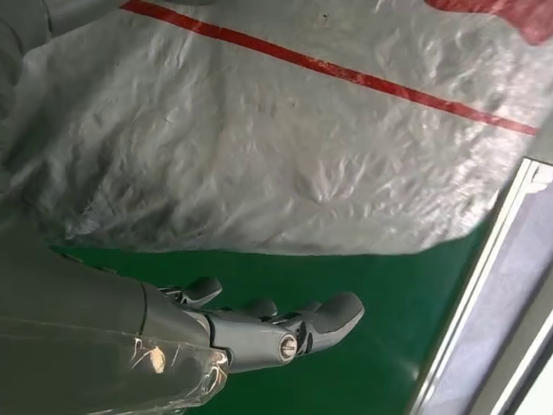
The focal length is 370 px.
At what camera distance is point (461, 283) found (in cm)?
62.8

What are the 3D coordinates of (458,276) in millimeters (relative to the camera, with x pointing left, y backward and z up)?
(-303, -628, -115)

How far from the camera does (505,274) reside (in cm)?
221.3

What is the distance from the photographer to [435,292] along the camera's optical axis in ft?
2.084

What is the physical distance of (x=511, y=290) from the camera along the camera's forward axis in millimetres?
2323

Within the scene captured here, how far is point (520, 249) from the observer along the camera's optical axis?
7.161 feet

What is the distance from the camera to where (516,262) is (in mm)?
2213

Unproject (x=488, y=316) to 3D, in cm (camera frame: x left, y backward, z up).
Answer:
(-131.3, -232.7, -67.3)

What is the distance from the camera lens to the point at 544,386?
8.756ft

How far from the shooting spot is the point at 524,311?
2.513m

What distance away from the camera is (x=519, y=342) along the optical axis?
100.22 inches

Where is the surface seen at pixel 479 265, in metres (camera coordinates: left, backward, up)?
(-0.333, -0.619, -0.096)
